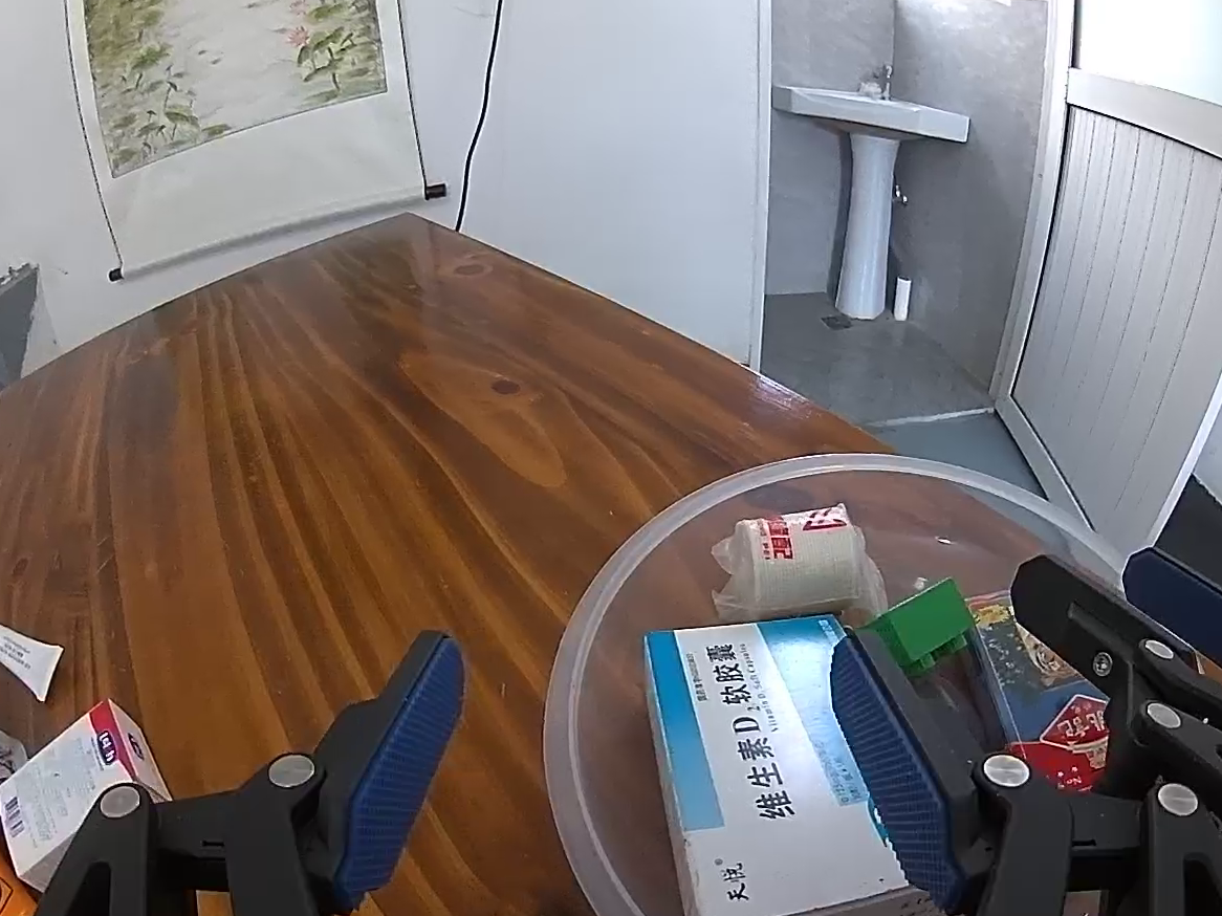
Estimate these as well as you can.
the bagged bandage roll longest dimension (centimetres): 5
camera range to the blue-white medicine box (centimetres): 14
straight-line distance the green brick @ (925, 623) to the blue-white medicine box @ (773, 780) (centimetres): 8
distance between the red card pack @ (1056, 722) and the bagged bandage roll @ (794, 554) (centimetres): 11
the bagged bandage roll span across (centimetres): 3
